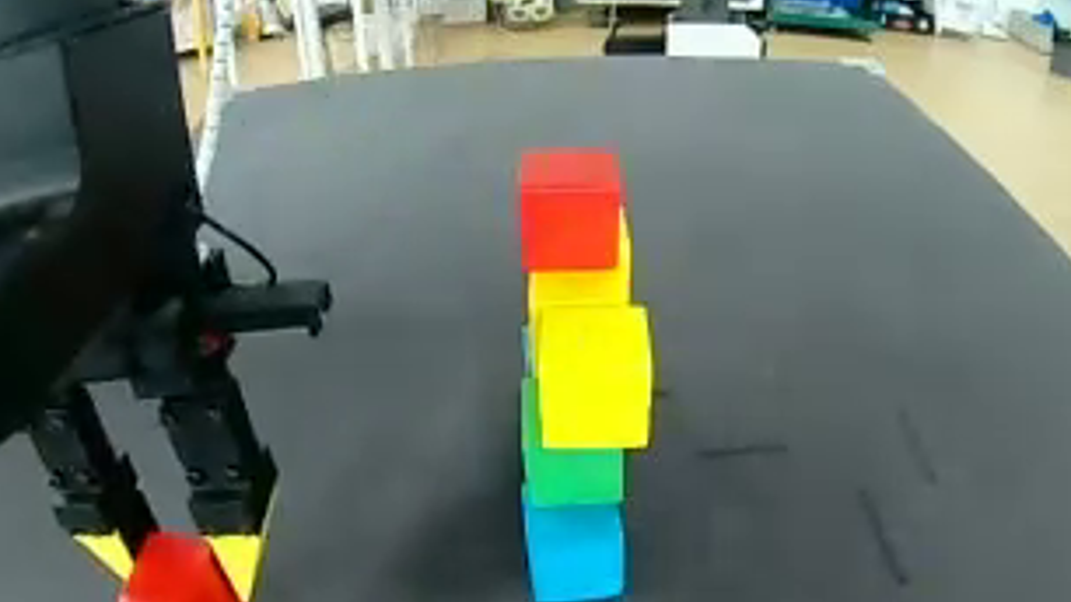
the top red cube span across: 31 mm
viewer distance to the top red cube: 217 mm
